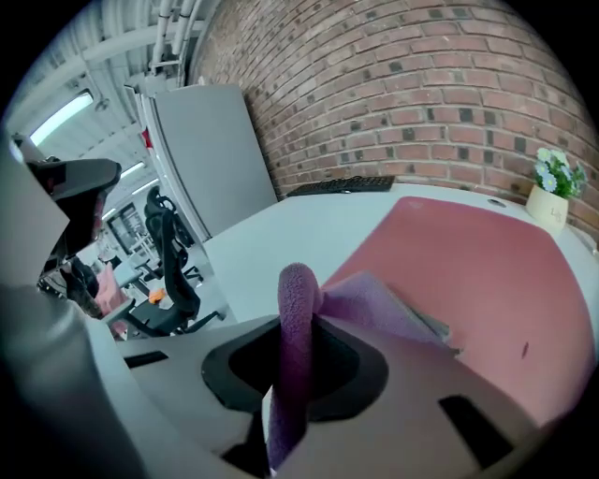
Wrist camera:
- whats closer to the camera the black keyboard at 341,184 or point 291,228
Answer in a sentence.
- The nearer one is point 291,228.
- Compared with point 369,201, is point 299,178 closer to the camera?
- no
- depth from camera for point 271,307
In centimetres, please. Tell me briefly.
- 16.6 centimetres or so.
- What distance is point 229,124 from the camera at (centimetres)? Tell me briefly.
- 58.7 centimetres, roughly.
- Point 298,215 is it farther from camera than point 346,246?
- yes
